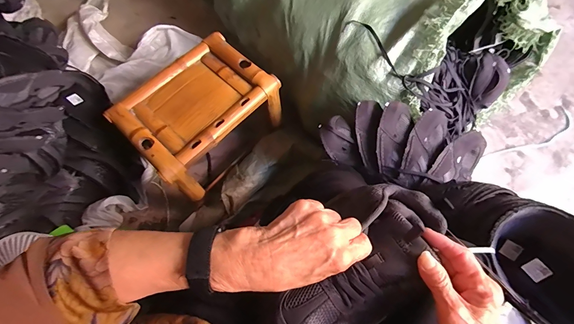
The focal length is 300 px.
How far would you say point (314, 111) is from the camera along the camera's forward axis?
77.5cm

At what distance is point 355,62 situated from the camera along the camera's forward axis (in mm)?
672

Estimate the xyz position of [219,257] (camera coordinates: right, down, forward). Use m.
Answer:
(-0.060, 0.084, 0.271)

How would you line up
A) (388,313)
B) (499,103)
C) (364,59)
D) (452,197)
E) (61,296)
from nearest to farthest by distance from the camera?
(61,296) → (388,313) → (452,197) → (364,59) → (499,103)

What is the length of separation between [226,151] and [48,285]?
0.735 meters

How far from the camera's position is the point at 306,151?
866 millimetres

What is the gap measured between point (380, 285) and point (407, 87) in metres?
0.468

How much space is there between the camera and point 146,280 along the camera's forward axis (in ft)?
0.895

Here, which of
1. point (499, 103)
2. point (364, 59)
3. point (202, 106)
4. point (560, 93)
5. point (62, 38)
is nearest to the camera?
point (364, 59)

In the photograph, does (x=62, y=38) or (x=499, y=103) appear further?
(x=62, y=38)

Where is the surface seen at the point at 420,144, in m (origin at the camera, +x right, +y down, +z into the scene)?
(0.263, -0.035, 0.590)

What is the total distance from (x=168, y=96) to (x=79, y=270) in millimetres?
575

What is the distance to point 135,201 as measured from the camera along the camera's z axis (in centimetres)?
90.0

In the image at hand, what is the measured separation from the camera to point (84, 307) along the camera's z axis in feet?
0.937

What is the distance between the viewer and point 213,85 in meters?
0.772

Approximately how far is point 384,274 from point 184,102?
623mm

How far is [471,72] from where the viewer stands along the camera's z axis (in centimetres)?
70.8

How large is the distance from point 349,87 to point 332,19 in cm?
16.8

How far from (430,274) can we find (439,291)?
0.057 ft

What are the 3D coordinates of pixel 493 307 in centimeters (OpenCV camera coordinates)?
(19.5, 13.7, 27.9)

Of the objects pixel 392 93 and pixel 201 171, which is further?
pixel 201 171

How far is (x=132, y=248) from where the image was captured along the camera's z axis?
27.7cm

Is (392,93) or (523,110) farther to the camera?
(523,110)
